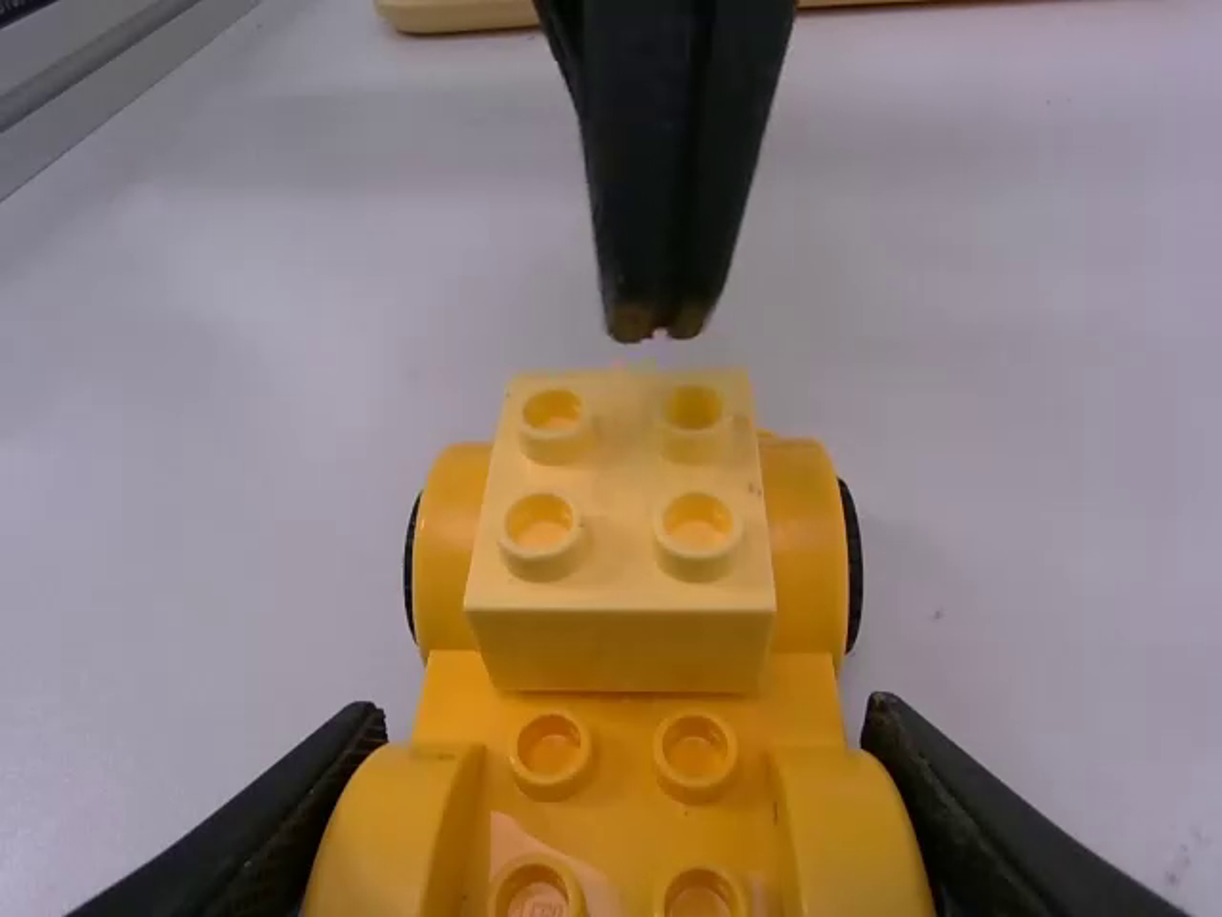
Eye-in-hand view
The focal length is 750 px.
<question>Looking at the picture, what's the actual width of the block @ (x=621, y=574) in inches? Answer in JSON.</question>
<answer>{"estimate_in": 1.2}</answer>
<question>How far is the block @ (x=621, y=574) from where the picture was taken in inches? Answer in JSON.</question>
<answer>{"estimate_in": 3.0}</answer>
